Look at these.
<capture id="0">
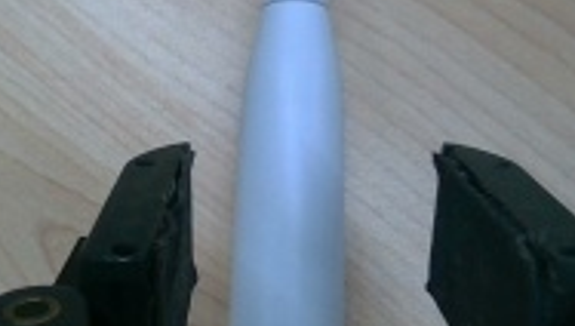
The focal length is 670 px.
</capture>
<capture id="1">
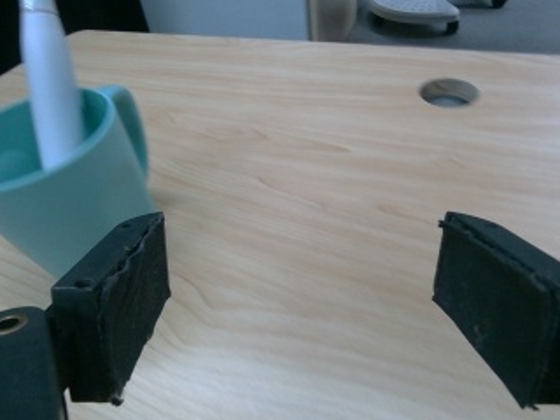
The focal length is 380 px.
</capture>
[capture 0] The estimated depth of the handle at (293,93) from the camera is 15 centimetres.
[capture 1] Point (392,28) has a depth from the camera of 183 centimetres.
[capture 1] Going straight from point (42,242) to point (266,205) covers 14 centimetres.
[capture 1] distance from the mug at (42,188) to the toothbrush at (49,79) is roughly 6 centimetres
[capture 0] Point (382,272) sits 16 centimetres from the camera.
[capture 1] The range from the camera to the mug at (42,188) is 17 centimetres.
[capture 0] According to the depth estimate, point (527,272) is 7 centimetres from the camera.
